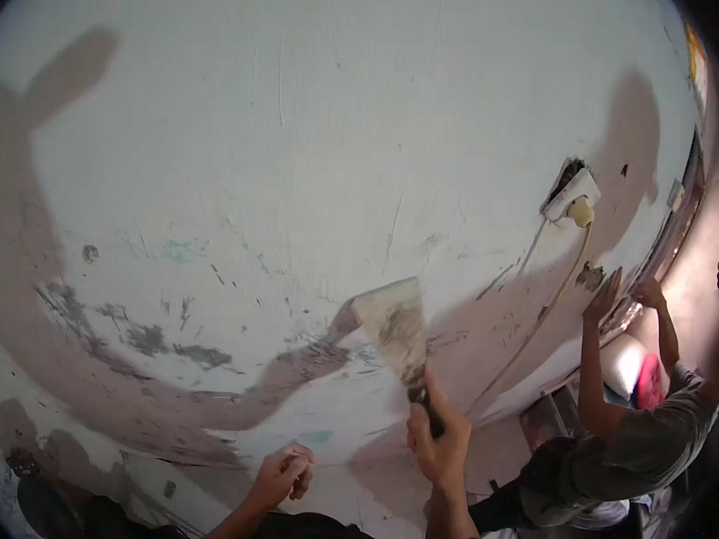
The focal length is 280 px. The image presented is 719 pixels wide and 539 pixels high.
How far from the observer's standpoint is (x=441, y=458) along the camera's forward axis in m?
0.25

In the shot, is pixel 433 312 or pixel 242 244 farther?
pixel 433 312

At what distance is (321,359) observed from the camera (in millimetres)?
374

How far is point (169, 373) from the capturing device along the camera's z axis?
0.35 m

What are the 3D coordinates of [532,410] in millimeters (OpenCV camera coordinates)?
(1130, 902, 1347)

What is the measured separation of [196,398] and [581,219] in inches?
26.48

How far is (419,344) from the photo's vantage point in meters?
0.29

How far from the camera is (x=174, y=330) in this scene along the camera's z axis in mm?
277

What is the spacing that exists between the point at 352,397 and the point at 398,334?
27.6 centimetres

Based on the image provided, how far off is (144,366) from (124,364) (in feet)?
0.14

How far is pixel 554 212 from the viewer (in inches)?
10.35

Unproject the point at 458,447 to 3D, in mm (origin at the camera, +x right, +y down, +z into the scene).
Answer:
(114, 198, 248)

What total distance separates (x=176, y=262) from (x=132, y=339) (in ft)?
0.61

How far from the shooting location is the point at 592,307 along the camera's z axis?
483 mm

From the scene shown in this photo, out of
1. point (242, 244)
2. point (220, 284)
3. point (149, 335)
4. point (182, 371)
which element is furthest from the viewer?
point (182, 371)

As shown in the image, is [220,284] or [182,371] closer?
[220,284]

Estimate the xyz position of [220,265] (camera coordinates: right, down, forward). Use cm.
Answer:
(-12.9, -0.4, 23.4)

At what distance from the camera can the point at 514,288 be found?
0.37 m

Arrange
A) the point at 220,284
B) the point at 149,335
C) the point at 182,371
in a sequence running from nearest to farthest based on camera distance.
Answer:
the point at 220,284, the point at 149,335, the point at 182,371

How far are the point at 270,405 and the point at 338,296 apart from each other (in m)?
0.33

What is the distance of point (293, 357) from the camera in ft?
1.18

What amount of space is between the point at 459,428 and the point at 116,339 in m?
0.46

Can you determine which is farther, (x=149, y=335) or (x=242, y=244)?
(x=149, y=335)
